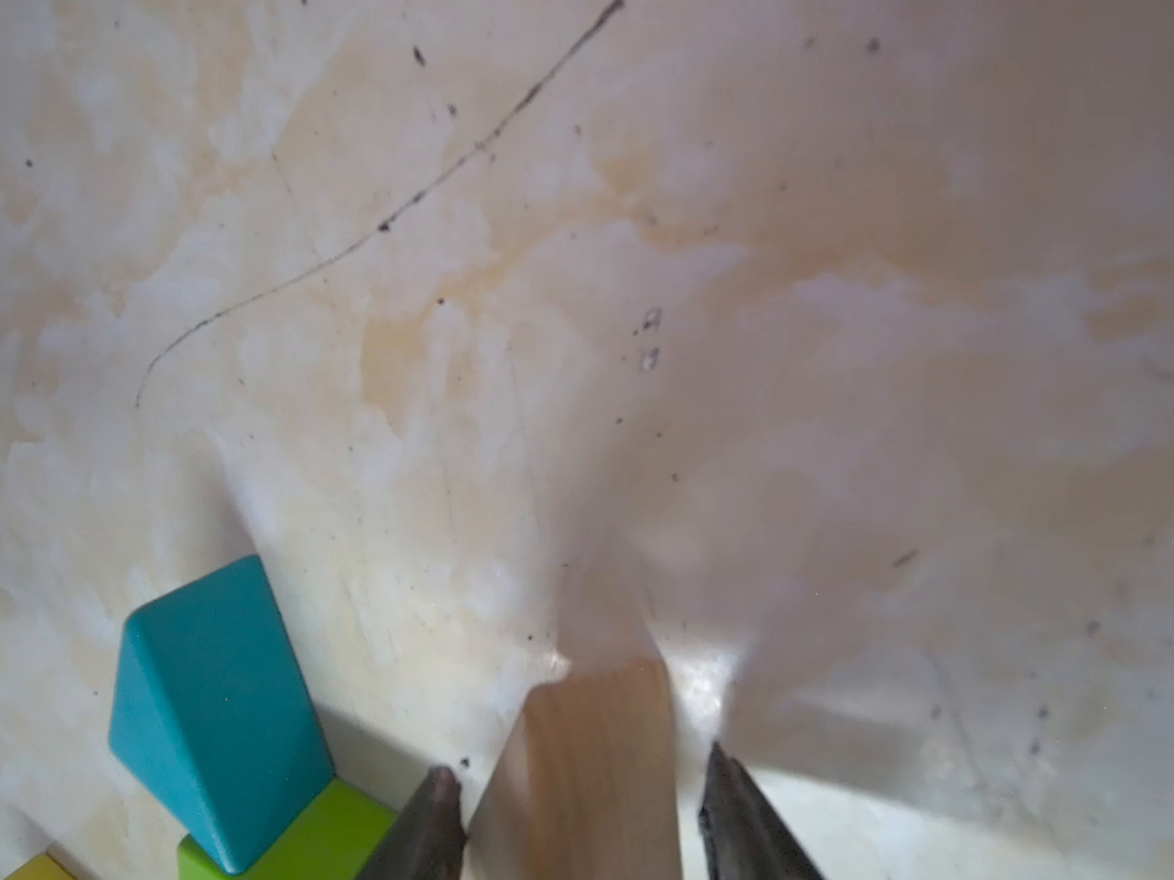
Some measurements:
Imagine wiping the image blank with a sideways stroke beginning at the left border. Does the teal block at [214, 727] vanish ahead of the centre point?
yes
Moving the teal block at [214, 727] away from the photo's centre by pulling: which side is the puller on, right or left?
left
